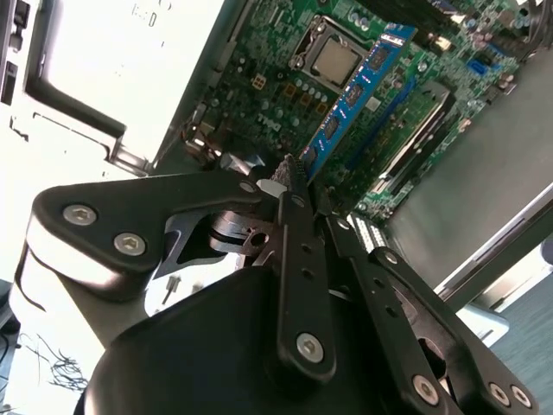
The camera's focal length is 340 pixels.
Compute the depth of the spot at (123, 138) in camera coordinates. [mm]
Around 216 millimetres.
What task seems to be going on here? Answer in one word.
Assembly
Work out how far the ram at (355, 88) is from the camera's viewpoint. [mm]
Around 153 millimetres.
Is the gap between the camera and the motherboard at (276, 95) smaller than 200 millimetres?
No.
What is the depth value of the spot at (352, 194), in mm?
Around 335 millimetres.
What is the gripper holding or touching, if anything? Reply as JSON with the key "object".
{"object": "blue memory module"}
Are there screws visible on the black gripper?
Yes, several silver screws can be seen on the gripper.
